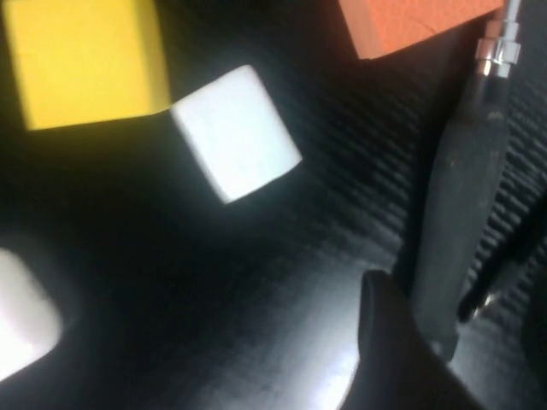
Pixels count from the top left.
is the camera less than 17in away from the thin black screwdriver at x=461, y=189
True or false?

True.

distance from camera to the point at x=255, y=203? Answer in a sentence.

From where the picture was taken, the point at x=255, y=203 is about 7.5in away.

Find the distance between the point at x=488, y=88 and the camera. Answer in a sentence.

The image puts the point at x=488, y=88 at a depth of 7.1in.

